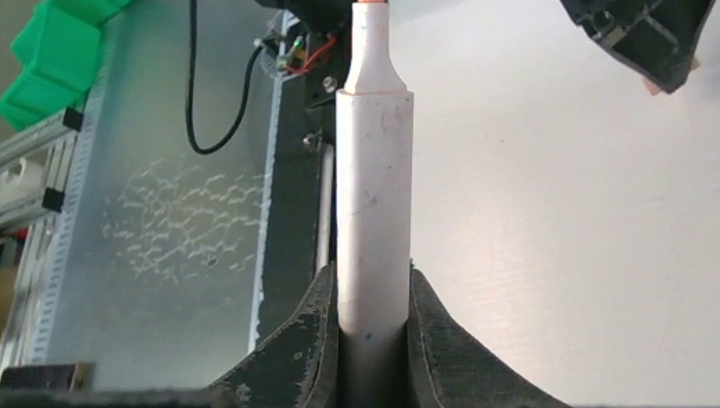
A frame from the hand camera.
Operator: Which is nearest the camera out of the spot at (533,167) and the spot at (631,11)? Tell me briefly.
Robot: That's the spot at (631,11).
Operator: Which is nearest the camera out of the spot at (681,383) and the spot at (71,65)? Tell me briefly.
Robot: That's the spot at (681,383).
Operator: Which is nearest the camera out of the spot at (122,281) and the spot at (304,332)? Tell me briefly.
Robot: That's the spot at (304,332).
Operator: Report the depth value at the spot at (139,229). Report lengths in centimetres. Tell me briefly.
Robot: The camera is 66.6 centimeters from the spot at (139,229).
Operator: How far is it from the spot at (139,229) over to the spot at (304,332)? Report lengths in centimetres. Tell me briefly.
Robot: Looks like 60.9 centimeters.
Operator: Distance between the spot at (533,167) and the spot at (631,11) please
Report lengths in centimetres. Tell me briefly.
Robot: approx 15.2 centimeters
